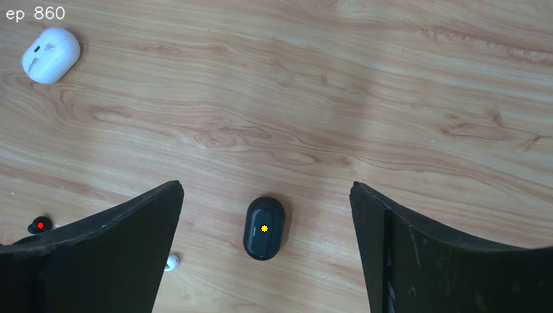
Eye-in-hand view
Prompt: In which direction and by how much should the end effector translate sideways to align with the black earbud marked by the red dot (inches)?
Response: left by 11

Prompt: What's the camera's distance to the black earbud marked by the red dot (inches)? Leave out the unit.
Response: 13

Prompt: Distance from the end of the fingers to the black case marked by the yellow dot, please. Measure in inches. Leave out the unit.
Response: 6

